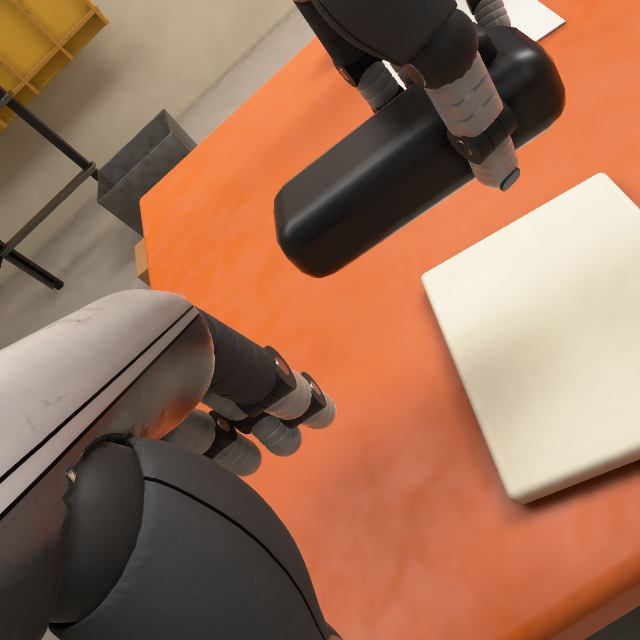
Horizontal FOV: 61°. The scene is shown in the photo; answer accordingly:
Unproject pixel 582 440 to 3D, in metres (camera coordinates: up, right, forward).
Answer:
(-0.073, 0.160, 0.329)

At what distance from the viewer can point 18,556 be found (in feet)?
0.249

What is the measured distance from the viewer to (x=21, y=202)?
4191 mm

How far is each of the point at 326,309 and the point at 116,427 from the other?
1.515 ft

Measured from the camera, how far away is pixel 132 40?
12.441 feet

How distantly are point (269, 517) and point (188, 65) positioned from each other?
443.8 centimetres

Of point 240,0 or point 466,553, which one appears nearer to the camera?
point 466,553

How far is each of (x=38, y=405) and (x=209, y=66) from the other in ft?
14.618

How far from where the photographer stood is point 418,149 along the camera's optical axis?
287 millimetres

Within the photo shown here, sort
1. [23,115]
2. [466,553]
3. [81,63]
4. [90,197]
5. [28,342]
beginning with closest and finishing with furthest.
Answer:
[28,342], [466,553], [23,115], [81,63], [90,197]

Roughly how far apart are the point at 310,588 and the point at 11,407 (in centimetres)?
7.2

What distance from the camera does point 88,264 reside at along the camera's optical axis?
3.610 meters

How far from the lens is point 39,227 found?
4.344 m

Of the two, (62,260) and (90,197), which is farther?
(90,197)

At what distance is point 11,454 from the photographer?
0.084 metres

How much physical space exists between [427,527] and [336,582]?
8.0 centimetres

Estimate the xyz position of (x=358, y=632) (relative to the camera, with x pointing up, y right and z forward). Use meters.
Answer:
(-0.210, 0.026, 0.363)

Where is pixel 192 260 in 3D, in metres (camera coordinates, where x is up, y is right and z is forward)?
(0.089, -0.190, 0.805)

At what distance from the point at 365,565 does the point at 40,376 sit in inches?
13.44

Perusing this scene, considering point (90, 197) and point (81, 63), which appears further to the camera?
point (90, 197)

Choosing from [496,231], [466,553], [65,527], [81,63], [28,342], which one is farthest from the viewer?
[81,63]

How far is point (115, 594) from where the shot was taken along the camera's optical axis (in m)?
0.090

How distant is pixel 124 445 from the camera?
11.3 centimetres
